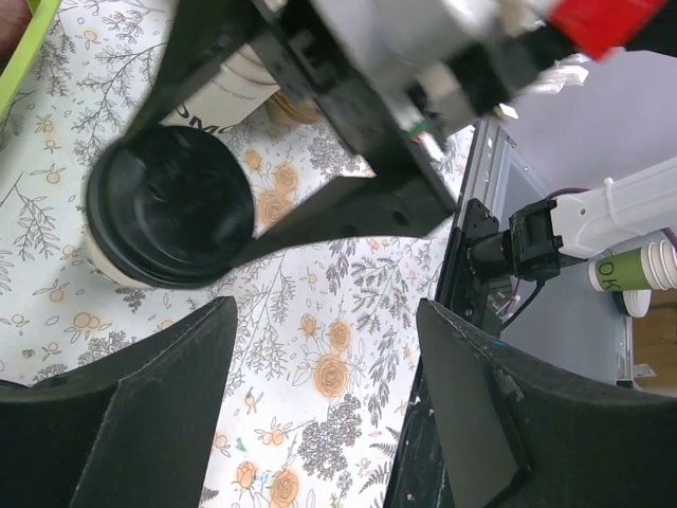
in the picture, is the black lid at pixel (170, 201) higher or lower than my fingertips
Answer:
higher
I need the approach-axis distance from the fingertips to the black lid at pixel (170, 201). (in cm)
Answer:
7.3 cm
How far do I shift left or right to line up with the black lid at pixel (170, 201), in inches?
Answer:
left: 3.1 in
